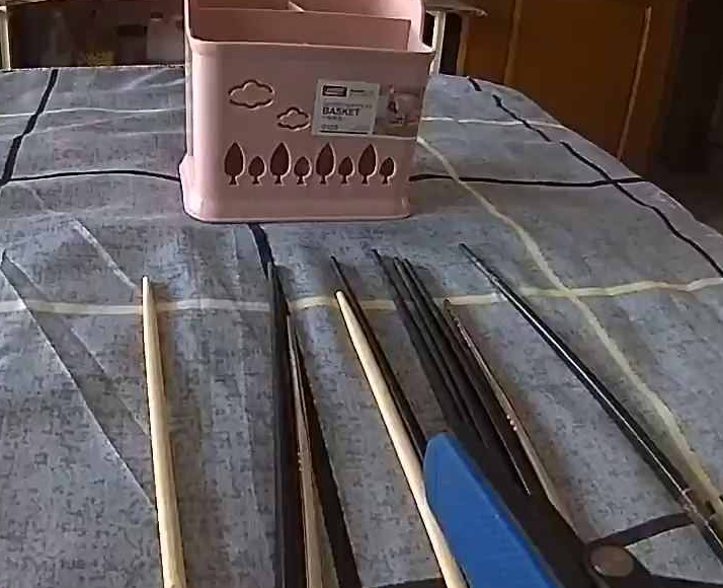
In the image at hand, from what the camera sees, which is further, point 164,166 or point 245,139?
point 164,166

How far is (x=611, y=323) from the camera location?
33.7 centimetres

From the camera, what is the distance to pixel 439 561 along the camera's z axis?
0.650 ft

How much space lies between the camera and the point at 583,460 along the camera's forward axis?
24.8 cm

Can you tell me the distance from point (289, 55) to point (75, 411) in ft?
0.729

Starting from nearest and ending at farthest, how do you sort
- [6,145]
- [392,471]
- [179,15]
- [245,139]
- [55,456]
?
[55,456], [392,471], [245,139], [6,145], [179,15]

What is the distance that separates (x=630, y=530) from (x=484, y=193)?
292 mm

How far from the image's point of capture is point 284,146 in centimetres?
36.3

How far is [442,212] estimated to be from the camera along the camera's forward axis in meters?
0.425

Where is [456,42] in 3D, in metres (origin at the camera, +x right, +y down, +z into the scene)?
(0.278, -0.649, 1.549)

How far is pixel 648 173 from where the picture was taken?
79.45 inches

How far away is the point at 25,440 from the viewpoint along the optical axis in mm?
203

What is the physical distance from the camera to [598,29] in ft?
5.378

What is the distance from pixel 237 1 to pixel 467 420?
30.3 cm

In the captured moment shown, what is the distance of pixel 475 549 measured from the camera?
0.315 feet

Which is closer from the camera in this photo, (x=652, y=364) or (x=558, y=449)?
(x=558, y=449)

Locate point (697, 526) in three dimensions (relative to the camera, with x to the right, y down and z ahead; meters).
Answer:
(0.148, 0.095, 0.222)

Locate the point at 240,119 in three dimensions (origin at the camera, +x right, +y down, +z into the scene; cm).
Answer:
(-6.7, -10.0, 34.3)

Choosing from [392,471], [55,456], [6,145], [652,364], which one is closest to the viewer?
[55,456]

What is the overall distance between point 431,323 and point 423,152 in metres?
0.236

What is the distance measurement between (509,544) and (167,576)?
126 mm

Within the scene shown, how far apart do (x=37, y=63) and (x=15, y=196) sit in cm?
133.2

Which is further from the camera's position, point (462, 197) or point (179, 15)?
point (179, 15)
